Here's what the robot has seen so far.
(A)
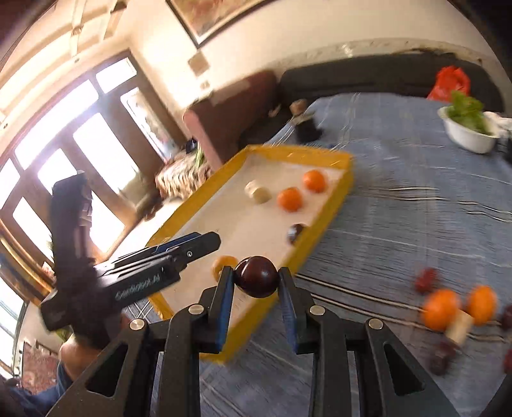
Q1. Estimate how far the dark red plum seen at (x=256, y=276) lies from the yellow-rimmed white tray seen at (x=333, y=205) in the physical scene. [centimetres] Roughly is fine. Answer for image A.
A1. approx. 16 centimeters

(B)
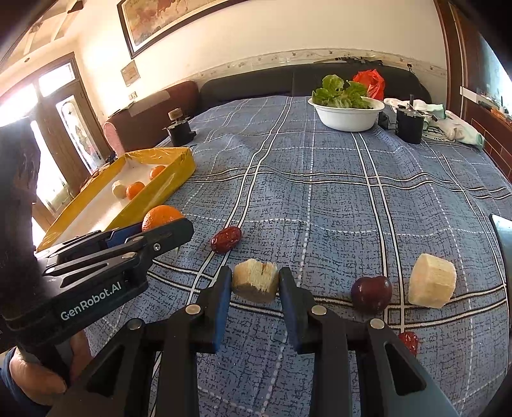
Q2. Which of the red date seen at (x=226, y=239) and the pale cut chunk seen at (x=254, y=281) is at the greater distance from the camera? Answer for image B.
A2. the red date

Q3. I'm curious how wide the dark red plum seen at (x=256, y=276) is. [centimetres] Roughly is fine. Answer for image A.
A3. approx. 3 centimeters

